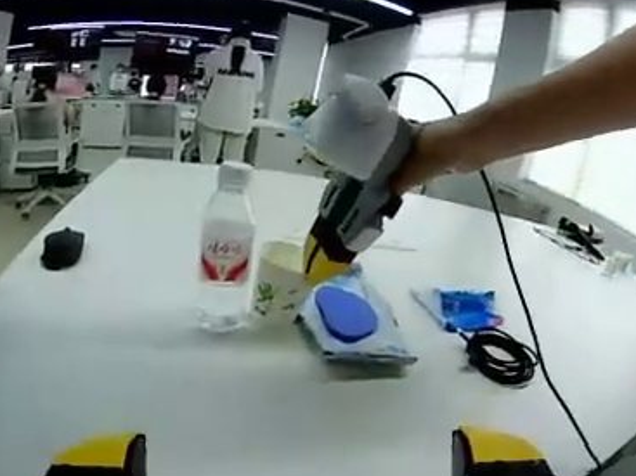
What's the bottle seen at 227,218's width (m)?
About 0.049 m, judging by the image.

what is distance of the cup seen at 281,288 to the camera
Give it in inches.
I'd estimate 14.9 in.

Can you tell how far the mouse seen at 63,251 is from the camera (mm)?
The depth is 429 mm.

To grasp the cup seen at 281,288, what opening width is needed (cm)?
Around 5.5 cm, I'd say.

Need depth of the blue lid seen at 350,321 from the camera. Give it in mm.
Roughly 438 mm from the viewpoint.

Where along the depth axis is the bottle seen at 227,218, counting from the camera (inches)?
It's about 13.1 in away.

